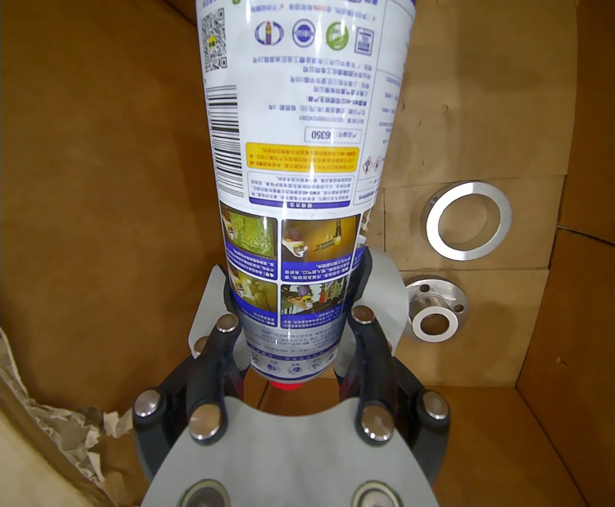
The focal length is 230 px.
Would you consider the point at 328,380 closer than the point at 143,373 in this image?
No

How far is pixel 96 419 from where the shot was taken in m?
0.08

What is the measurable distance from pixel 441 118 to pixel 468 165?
0.113ft

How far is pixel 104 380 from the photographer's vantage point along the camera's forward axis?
88 millimetres

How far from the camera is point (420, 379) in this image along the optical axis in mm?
209

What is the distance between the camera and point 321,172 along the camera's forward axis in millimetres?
62

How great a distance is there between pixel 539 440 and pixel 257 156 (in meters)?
0.25

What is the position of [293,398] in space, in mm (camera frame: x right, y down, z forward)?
(-11, 132, 211)

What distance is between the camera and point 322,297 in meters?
0.09

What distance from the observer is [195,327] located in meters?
0.09

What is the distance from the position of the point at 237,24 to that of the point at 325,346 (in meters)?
0.11

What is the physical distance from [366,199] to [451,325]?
0.451 ft

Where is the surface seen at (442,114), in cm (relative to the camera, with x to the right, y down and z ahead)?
(8.4, -8.5, 13.7)

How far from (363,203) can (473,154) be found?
11.9 cm

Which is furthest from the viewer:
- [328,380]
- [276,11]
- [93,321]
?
[328,380]

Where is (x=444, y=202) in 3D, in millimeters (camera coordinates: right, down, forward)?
(86, -31, 143)

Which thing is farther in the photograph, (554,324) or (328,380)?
(328,380)

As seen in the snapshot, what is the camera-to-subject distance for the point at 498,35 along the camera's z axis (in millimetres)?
116

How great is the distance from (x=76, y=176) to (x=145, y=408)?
8.3 cm

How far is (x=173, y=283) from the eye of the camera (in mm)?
128

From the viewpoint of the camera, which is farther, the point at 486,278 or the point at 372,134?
the point at 486,278

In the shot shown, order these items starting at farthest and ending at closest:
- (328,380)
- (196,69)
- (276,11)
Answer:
(328,380) → (196,69) → (276,11)

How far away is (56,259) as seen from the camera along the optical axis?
0.242 ft
